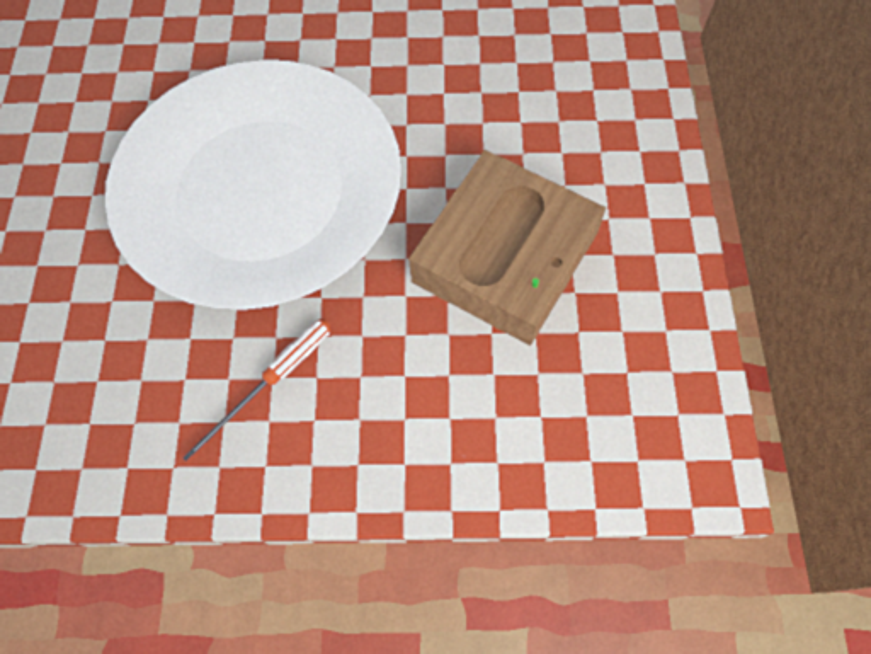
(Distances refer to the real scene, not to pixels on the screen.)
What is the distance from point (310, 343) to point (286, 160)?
~18 centimeters
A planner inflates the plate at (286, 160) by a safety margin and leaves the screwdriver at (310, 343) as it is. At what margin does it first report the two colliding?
~2 centimeters
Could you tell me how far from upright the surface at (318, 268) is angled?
~66 degrees
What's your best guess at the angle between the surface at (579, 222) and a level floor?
~0 degrees
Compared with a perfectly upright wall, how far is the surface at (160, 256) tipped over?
~66 degrees
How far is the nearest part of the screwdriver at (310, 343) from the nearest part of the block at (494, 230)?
~8 centimeters
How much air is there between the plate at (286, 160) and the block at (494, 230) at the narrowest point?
~4 centimeters
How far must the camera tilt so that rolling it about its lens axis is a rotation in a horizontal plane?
~23 degrees
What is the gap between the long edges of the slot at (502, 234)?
~4 centimeters
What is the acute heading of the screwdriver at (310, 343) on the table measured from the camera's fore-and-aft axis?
~45 degrees
